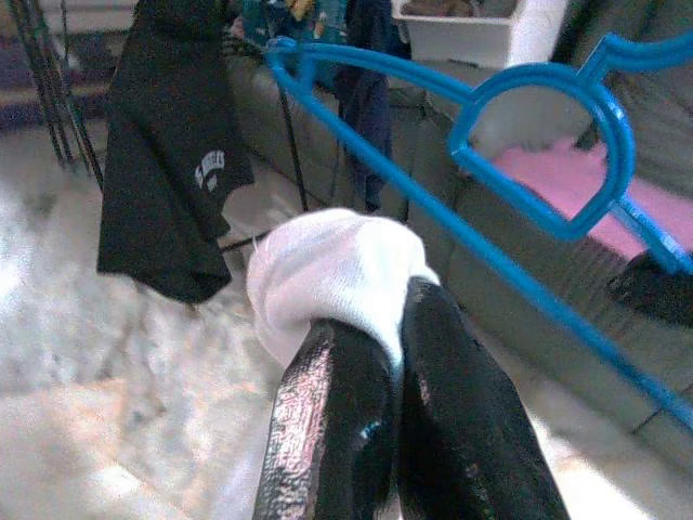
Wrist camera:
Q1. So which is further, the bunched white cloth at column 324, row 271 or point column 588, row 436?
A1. point column 588, row 436

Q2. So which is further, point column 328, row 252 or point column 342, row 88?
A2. point column 342, row 88

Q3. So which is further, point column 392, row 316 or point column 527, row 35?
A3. point column 527, row 35

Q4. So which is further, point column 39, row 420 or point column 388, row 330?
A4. point column 39, row 420

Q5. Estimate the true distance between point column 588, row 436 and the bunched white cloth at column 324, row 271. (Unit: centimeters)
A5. 108.1 cm

